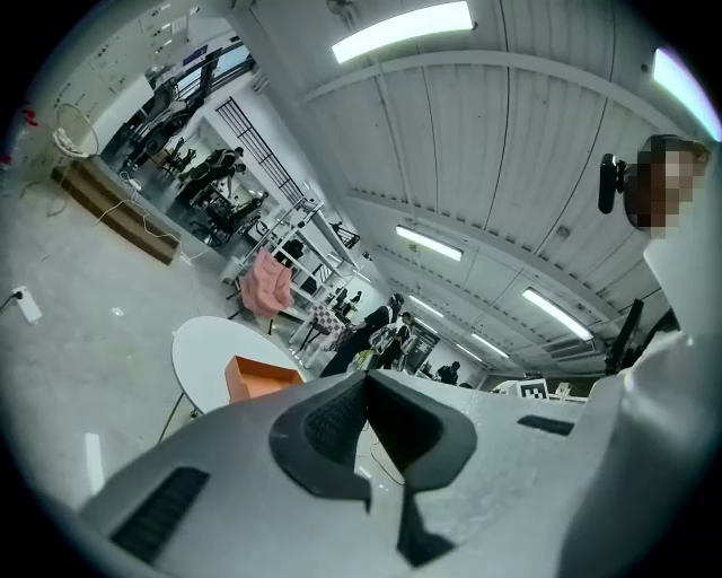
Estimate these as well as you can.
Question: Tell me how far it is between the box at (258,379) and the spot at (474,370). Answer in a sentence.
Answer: The real-world distance between the box at (258,379) and the spot at (474,370) is approximately 661cm.

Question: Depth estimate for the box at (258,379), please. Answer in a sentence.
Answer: The depth at the box at (258,379) is 44cm.

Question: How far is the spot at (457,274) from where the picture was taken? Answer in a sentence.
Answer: Relative to the camera, the spot at (457,274) sits at a depth of 347cm.

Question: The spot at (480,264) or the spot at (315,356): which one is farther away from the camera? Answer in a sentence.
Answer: In terms of distance to the camera, between the spot at (480,264) and the spot at (315,356) the larger belongs to the spot at (480,264).

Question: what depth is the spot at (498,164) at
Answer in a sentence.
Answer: The spot at (498,164) sits 125cm from the camera.

